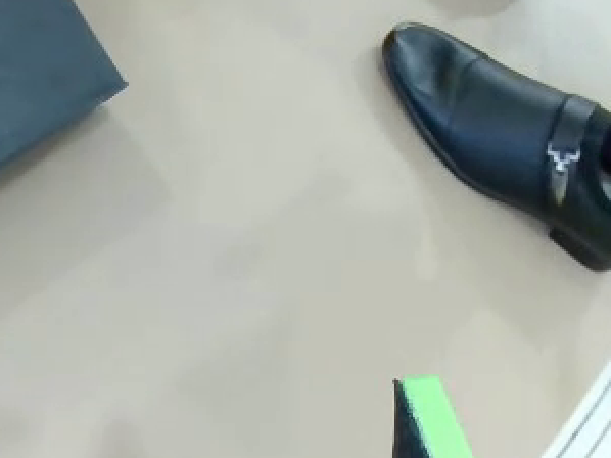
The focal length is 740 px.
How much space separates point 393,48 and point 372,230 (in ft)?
0.475

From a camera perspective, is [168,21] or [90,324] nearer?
[90,324]

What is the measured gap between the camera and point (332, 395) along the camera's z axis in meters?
0.490

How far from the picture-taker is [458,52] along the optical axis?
22.38 inches

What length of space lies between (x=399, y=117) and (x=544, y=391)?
0.242 metres

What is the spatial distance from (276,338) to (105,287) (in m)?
0.118

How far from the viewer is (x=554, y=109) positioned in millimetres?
539

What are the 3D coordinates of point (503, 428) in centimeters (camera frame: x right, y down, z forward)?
(15.2, 14.8, 53.4)

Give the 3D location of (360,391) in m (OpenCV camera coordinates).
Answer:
(0.039, 0.110, 0.499)

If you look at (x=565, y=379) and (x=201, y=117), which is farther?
(x=565, y=379)

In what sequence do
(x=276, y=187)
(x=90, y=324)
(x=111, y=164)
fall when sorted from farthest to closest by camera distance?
(x=276, y=187), (x=111, y=164), (x=90, y=324)

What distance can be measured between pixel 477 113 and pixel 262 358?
0.243 meters

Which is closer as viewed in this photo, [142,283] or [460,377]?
[142,283]

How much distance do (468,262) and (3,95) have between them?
0.356 m

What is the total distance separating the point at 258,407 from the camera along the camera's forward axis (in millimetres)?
470

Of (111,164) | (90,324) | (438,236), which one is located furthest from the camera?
(438,236)

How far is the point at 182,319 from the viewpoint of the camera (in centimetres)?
46.7

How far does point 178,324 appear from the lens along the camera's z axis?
18.32 inches

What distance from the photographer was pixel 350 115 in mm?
558

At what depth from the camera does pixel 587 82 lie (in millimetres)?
671

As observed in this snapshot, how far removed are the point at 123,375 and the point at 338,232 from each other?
181mm

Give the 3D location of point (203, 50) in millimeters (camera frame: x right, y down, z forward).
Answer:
(-73, -130, 527)

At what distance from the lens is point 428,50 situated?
1.856ft
